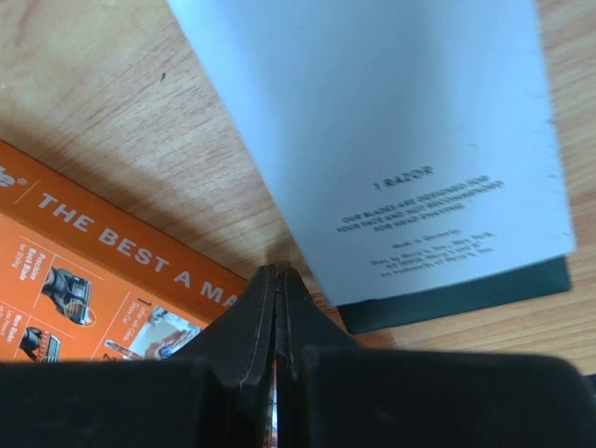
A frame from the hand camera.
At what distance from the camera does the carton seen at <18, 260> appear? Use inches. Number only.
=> 5.1
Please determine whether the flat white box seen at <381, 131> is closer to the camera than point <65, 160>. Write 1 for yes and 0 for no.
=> 1
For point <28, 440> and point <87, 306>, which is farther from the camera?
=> point <87, 306>
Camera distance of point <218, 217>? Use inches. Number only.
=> 5.7
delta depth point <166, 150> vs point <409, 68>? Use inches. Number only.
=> 2.1
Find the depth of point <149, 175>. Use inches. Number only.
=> 5.5
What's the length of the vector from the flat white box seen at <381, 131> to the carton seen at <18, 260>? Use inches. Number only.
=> 4.3
